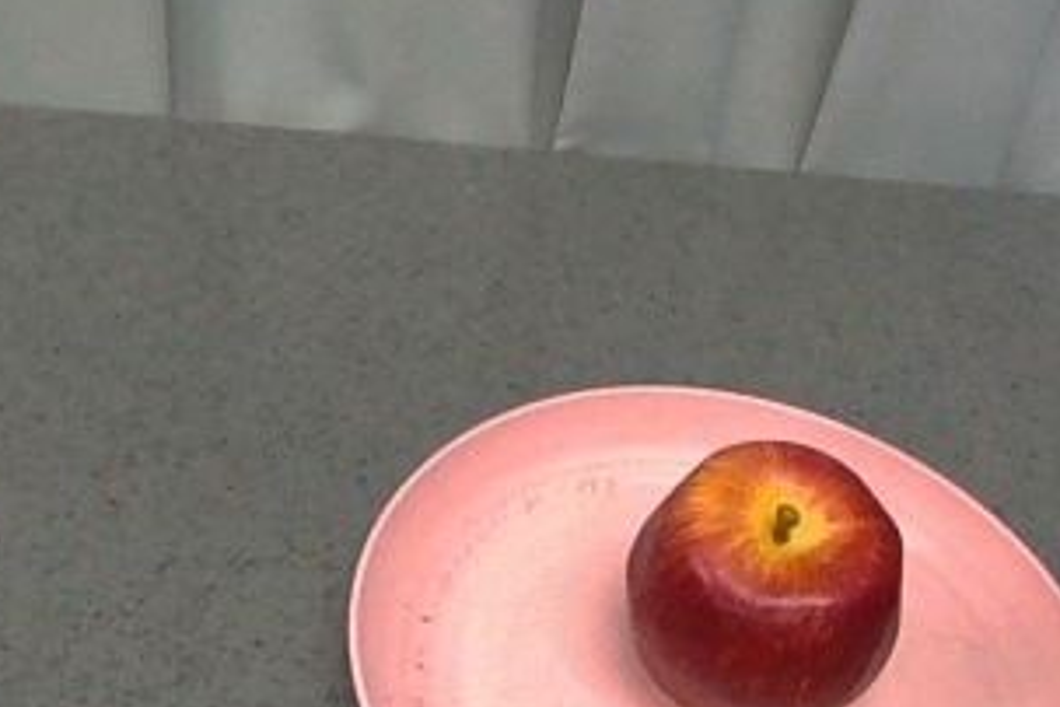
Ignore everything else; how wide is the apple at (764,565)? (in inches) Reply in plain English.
3 in wide.
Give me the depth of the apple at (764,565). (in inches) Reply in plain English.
That's 15 in.
